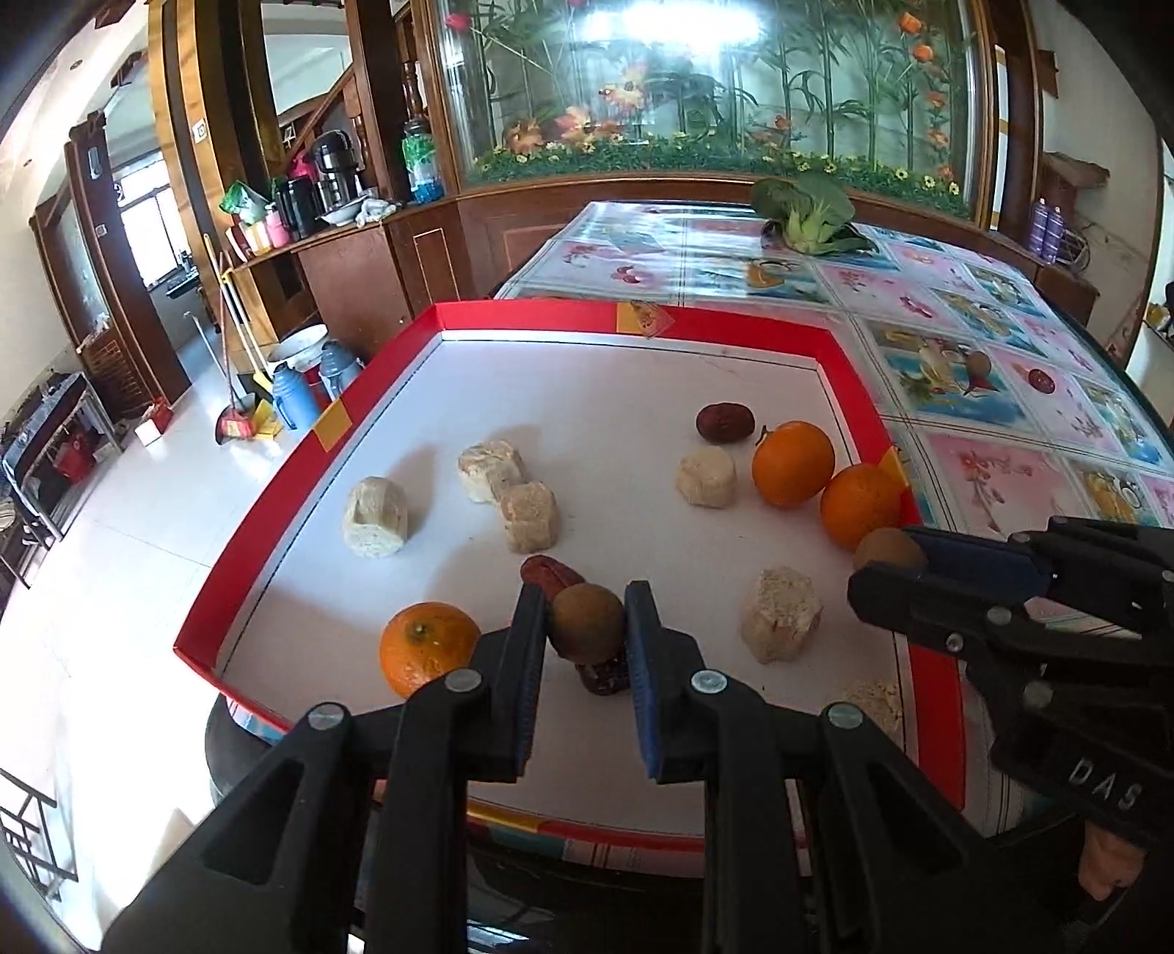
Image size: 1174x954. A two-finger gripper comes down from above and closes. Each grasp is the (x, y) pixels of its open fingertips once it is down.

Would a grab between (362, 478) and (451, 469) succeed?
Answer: No

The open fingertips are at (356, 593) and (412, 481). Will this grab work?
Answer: Yes

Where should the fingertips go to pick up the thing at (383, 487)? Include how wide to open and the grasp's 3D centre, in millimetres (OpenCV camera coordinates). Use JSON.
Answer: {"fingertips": [[340, 533], [436, 531]], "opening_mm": 43, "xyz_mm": [-76, 19, 163]}

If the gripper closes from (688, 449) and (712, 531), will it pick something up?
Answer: Yes

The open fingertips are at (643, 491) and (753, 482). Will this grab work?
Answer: No

